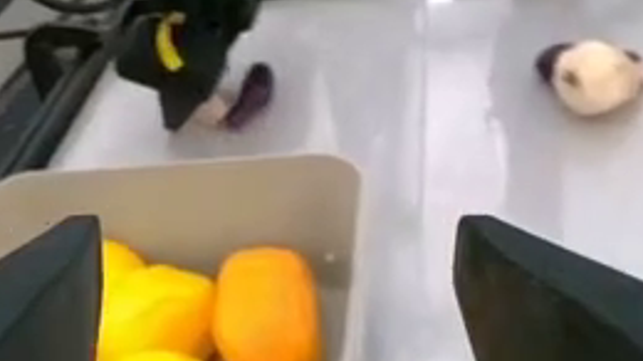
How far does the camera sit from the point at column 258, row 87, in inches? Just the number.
21.6
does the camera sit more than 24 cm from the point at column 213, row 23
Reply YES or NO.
YES
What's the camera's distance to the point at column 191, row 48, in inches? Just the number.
17.9
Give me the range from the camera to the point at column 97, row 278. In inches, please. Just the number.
3.8
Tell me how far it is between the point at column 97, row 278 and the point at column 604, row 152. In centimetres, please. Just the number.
41.2
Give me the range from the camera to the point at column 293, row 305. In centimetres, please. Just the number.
34.6
